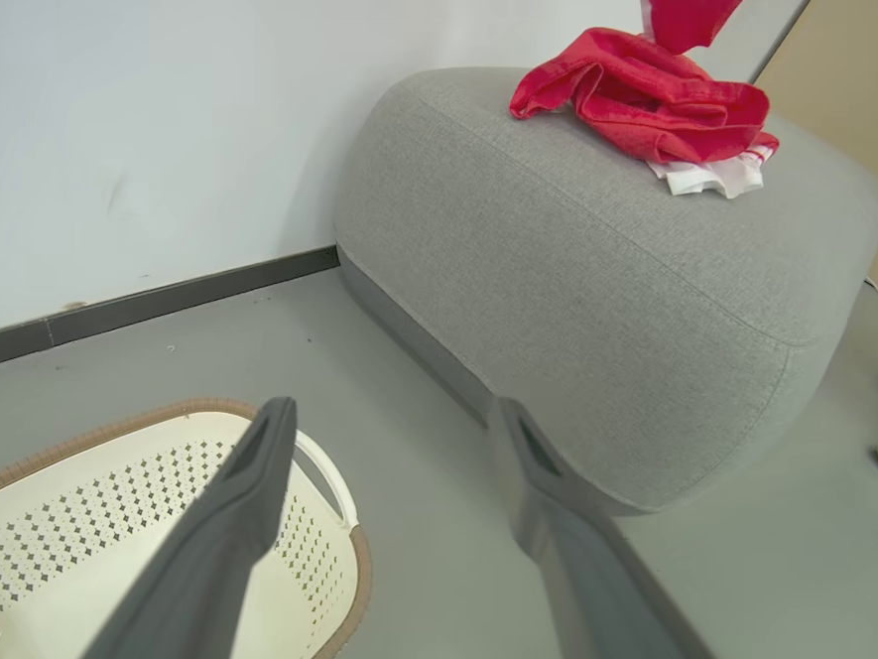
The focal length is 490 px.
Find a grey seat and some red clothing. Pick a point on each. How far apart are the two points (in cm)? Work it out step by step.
Grey seat: pixel (625, 304), depth: about 42.3 cm
Red clothing: pixel (674, 115), depth: about 45.8 cm
Difference in the image plane: about 19.4 cm
Depth difference = 45.8 - 42.3 = 3.5 cm
Straight-line distance = sqrt(difference in the image plane^2 + depth difference^2) = sqrt(19.4^2 + 3.5^2) = 19.7 cm
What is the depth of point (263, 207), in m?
0.644
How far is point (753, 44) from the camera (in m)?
1.343
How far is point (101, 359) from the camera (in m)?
0.577
